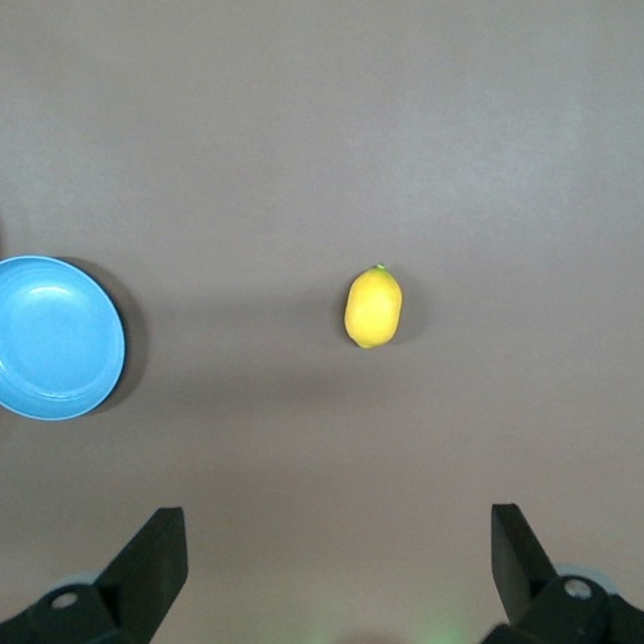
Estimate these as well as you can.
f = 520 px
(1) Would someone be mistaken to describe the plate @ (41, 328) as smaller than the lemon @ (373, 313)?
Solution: yes
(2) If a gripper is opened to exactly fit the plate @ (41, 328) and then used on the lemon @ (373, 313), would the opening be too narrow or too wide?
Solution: too wide
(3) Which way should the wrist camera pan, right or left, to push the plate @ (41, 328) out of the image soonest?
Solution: right
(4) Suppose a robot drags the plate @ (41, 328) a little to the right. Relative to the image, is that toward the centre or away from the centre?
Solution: toward the centre
